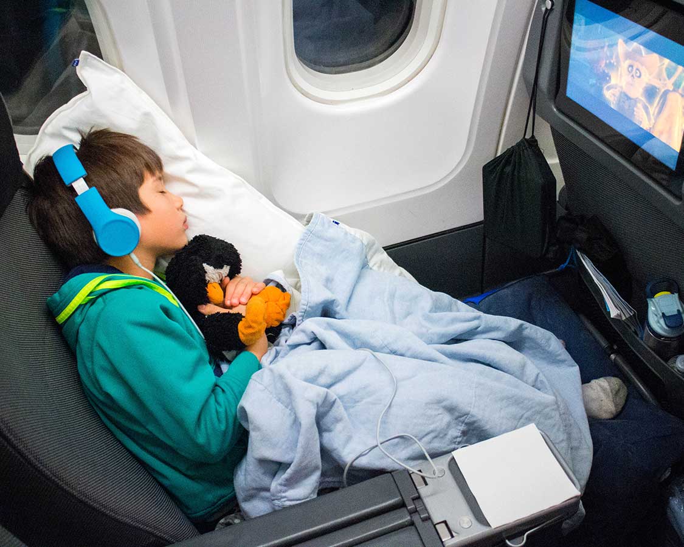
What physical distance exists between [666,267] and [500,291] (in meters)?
0.51

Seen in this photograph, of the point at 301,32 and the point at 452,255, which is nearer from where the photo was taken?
the point at 301,32

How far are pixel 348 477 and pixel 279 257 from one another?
0.61 m

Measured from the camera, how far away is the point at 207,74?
4.47 ft

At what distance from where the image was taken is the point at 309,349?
48.2 inches

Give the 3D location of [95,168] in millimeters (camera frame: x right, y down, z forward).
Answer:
(-523, -224, 1176)

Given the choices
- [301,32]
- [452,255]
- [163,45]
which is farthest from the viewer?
[452,255]

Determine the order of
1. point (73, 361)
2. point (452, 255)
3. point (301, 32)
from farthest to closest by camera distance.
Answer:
point (452, 255)
point (301, 32)
point (73, 361)

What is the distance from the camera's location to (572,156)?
1426 mm

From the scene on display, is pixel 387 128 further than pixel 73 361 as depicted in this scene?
Yes

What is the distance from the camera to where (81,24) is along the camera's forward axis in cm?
131

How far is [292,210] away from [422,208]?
1.58 feet

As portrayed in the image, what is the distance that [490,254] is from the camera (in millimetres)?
2006

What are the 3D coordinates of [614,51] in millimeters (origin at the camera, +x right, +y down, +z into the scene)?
(546, -445, 1110)

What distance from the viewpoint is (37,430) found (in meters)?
0.80

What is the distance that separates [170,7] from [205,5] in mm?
76

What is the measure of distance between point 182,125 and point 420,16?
0.77m

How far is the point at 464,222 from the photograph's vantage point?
201 centimetres

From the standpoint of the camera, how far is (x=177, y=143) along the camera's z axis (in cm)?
139

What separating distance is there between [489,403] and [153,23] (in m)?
1.10

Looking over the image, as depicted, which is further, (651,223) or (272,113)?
(272,113)

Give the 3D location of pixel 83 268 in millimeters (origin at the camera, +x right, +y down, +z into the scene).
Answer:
(-517, -10, 1107)

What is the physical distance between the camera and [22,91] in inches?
52.9
